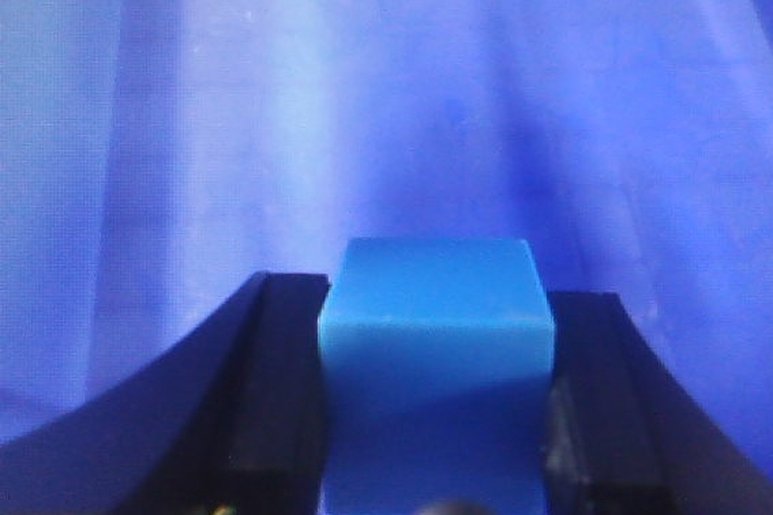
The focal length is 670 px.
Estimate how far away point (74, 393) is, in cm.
24.3
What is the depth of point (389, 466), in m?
0.10
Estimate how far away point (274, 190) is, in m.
0.28
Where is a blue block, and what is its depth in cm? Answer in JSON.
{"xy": [438, 326], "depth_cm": 9.2}
